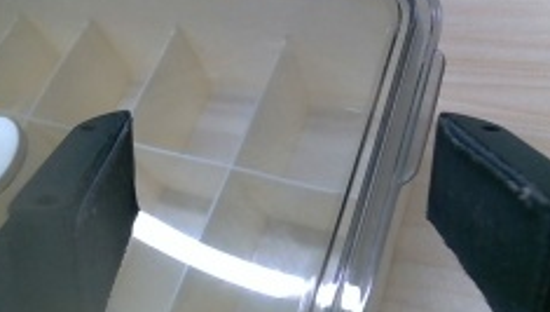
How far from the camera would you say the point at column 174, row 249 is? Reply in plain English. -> Close to 22.8 centimetres.
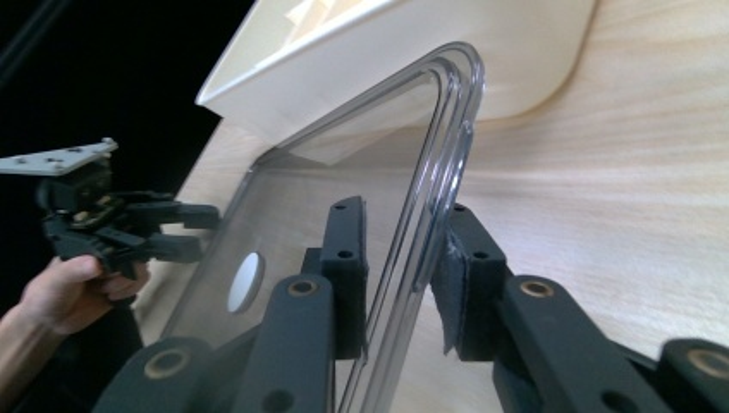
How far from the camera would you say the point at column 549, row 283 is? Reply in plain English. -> Close to 7.2 centimetres.
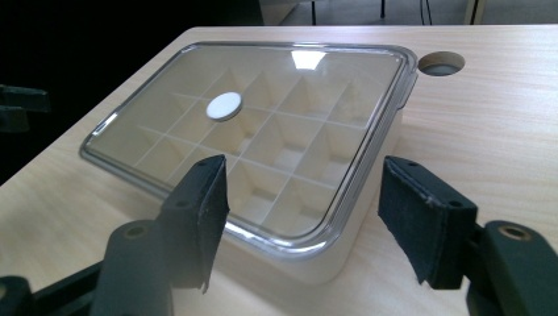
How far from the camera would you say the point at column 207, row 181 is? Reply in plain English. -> Close to 8.3 centimetres.
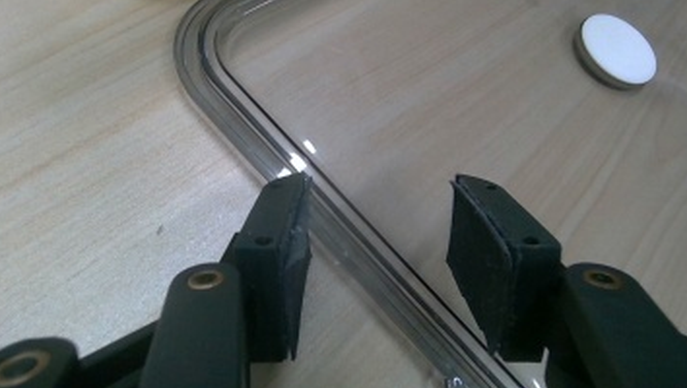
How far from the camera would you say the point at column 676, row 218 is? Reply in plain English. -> Close to 15.4 centimetres.
